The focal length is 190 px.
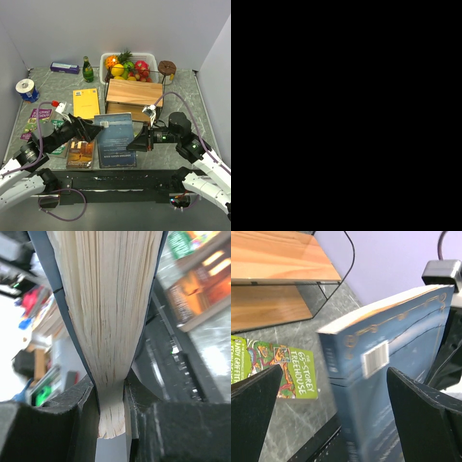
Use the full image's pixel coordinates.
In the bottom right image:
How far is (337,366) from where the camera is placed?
0.135 meters

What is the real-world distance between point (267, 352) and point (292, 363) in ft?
0.202

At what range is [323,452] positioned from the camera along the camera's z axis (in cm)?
41.1

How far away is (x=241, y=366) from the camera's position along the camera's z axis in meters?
0.365

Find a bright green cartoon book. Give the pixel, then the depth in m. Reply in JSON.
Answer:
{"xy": [285, 381], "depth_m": 0.407}

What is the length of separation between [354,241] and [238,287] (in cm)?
53.5

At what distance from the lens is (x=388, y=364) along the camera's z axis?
176 millimetres

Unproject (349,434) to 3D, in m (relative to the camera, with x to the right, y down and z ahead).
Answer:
(0.003, 0.079, 0.168)

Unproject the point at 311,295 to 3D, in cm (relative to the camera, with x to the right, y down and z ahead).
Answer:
(-11.9, -17.4, 63.8)

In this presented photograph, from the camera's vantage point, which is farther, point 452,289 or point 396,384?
point 452,289

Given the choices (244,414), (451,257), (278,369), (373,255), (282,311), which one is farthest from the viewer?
(373,255)

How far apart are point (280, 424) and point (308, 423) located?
0.066 meters

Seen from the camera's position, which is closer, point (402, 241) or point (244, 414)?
point (244, 414)

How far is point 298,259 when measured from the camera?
40.4 cm

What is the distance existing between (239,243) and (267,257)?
0.048 metres

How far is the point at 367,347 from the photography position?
14.9cm

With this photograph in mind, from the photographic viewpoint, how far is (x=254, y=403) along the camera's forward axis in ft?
0.339

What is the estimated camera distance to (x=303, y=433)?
15.95 inches
